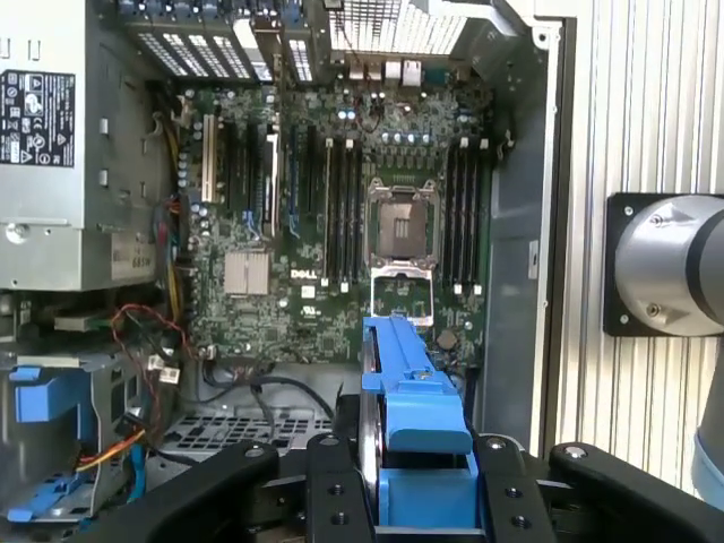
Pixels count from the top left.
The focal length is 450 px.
Let's figure out how wide the motherboard near <337, 197> is.
Answer:
12.1 inches
What is the distance between the camera and the motherboard near <337, 197>?
Answer:
18.2 inches
